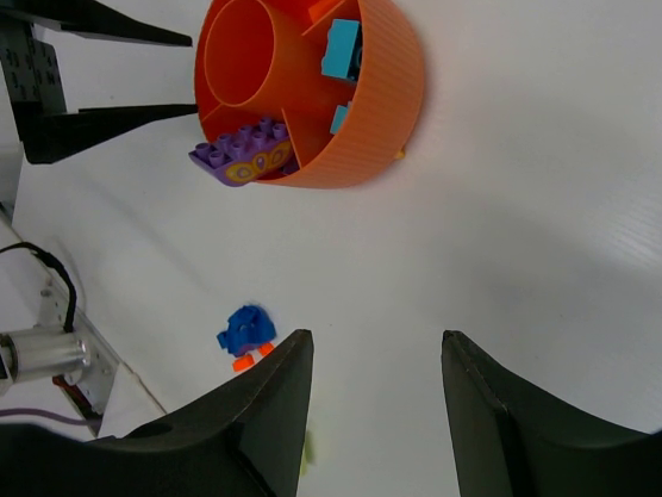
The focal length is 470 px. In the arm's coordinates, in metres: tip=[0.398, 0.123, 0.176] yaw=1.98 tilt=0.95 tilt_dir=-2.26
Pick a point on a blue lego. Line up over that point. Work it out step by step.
Blue lego: at (343, 55)
Where the gripper would land: (533, 293)
Error right in the picture ≈ -0.084 m
Error up in the picture ≈ 0.140 m
Picture right, in the arm's axes = (cos(yaw), sin(yaw)) = (cos(1.98), sin(1.98)) = (-0.398, 0.917)
Picture up, in the arm's axes = (-sin(yaw), cos(yaw)) = (-0.917, -0.398)
Move = error right × picture right + error up × picture up = -0.084 × (-0.398, 0.917) + 0.140 × (-0.917, -0.398) = (-0.095, -0.133) m
Goal = tip + move = (0.398, 0.123) + (-0.095, -0.133) = (0.303, -0.010) m
Distance to move = √((-0.095)² + (-0.133)²) = 0.163 m
Lined up already (within 0.02 m)? 0.163 ≥ 0.02, so no
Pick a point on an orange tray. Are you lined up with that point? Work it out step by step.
Orange tray: at (261, 49)
Where the gripper would land: (533, 293)
Error right in the picture ≈ -0.150 m
Error up in the picture ≈ 0.159 m
Picture right, in the arm's axes = (cos(yaw), sin(yaw)) = (cos(1.98), sin(1.98)) = (-0.398, 0.917)
Picture up, in the arm's axes = (-sin(yaw), cos(yaw)) = (-0.917, -0.398)
Move = error right × picture right + error up × picture up = -0.150 × (-0.398, 0.917) + 0.159 × (-0.917, -0.398) = (-0.086, -0.201) m
Goal = tip + move = (0.398, 0.123) + (-0.086, -0.201) = (0.312, -0.078) m
Distance to move = √((-0.086)² + (-0.201)²) = 0.219 m
Lined up (within 0.02 m)? 0.219 ≥ 0.02, so no
